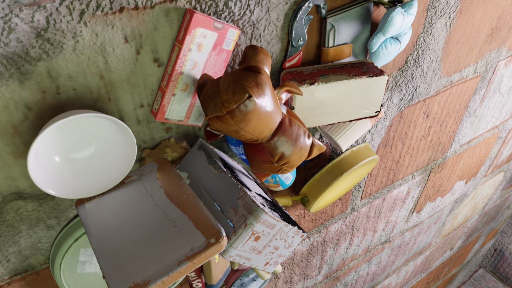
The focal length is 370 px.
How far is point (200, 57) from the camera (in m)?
0.487
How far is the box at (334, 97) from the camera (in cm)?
59.6
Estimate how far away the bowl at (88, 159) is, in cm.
44.5
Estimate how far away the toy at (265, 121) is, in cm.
50.8
